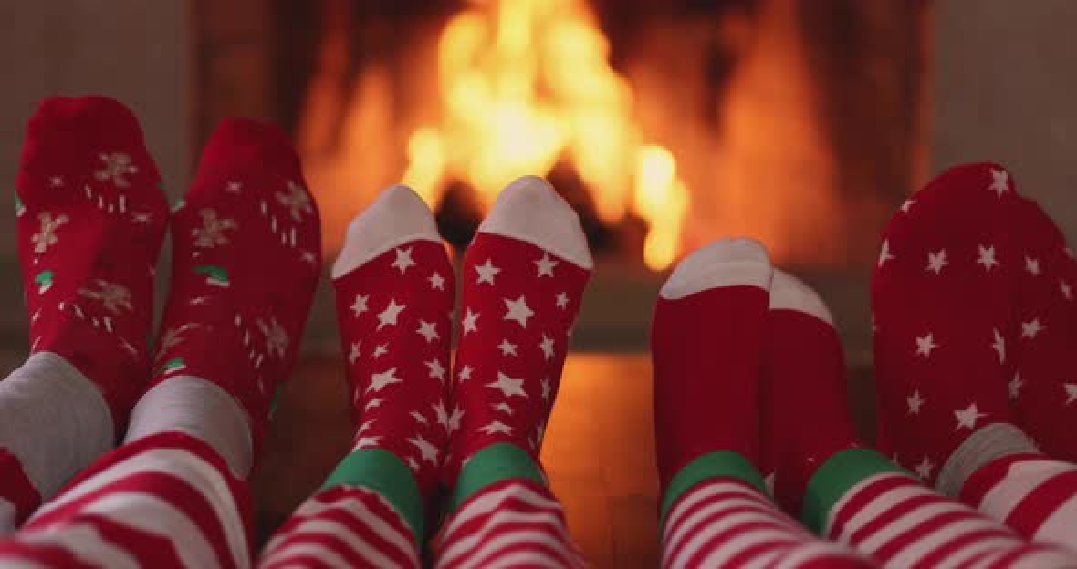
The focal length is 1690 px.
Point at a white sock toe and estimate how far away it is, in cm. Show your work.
Position in the image: (539, 219)
Endpoints: (497, 197), (594, 263)
Size in pixels = √((594 - 497)² + (263 - 197)²) = 117 px
True size ≈ 8.9 cm
Depth = focal length × true size / size in pixels = 1690 × 8.9 / 117 = 128.6 cm
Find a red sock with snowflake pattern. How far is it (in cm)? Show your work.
Position in the image: (232, 294)
Endpoints: (207, 440), (265, 126)
Size in pixels = √((265 - 207)² + (440 - 126)²) = 319 px
True size ≈ 24.1 cm
Depth = focal length × true size / size in pixels = 1690 × 24.1 / 319 = 127.7 cm
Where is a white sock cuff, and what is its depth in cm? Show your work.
Position in the image: (196, 418)
Endpoints: (141, 398), (252, 444)
Size in pixels = √((252 - 141)² + (444 - 398)²) = 120 px
True size ≈ 7.3 cm
Depth = focal length × true size / size in pixels = 1690 × 7.3 / 120 = 102.8 cm
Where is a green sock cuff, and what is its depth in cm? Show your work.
Position in the image: (707, 473)
Endpoints: (663, 496), (751, 462)
Size in pixels = √((751 - 663)² + (496 - 462)²) = 94 px
True size ≈ 5.8 cm
Depth = focal length × true size / size in pixels = 1690 × 5.8 / 94 = 104.3 cm
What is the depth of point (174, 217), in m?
1.353
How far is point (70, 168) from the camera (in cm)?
130.9
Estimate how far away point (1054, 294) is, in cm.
126.9
